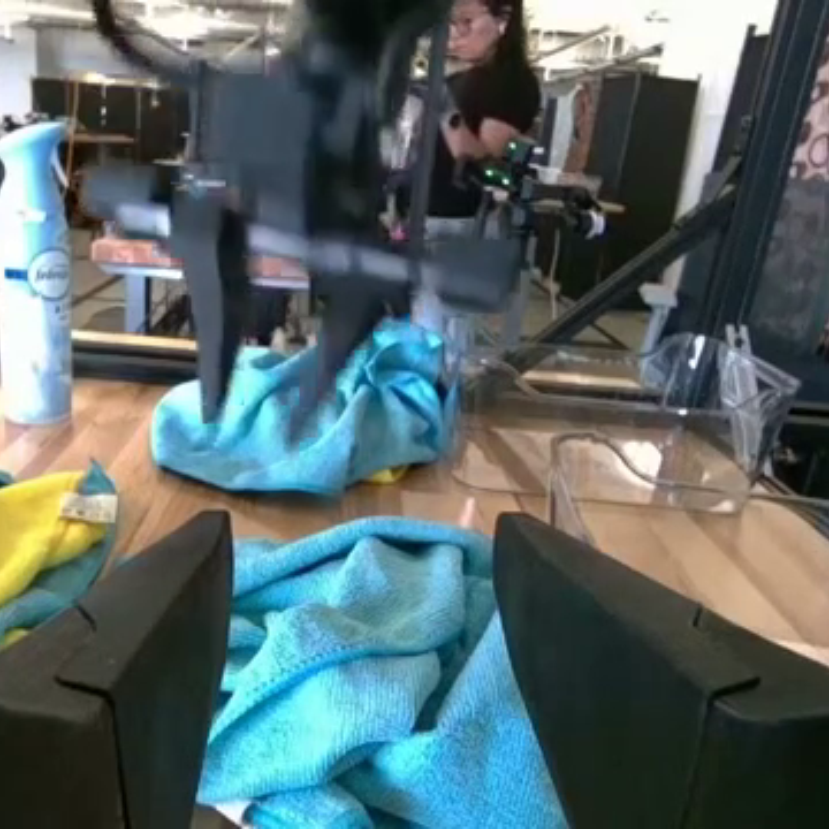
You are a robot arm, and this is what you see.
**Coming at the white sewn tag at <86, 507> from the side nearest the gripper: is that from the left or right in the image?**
Right.

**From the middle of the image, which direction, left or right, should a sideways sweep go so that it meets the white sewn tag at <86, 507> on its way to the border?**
Left.

